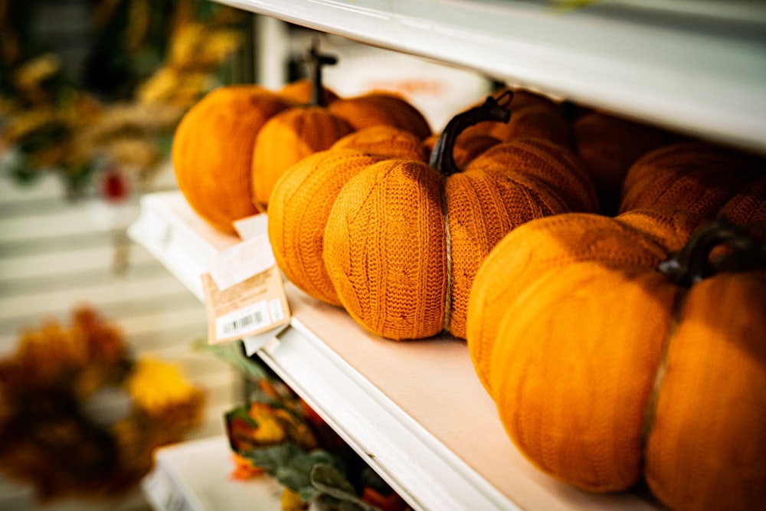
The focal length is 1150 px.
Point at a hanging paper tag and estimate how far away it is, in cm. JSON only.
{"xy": [245, 289], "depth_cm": 74.9}
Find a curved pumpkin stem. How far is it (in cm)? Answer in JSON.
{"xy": [461, 124], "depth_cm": 66.0}
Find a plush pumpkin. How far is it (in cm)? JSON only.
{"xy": [409, 227], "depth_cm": 62.7}
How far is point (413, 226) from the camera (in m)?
0.627
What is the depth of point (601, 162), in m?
0.759
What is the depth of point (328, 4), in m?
0.560
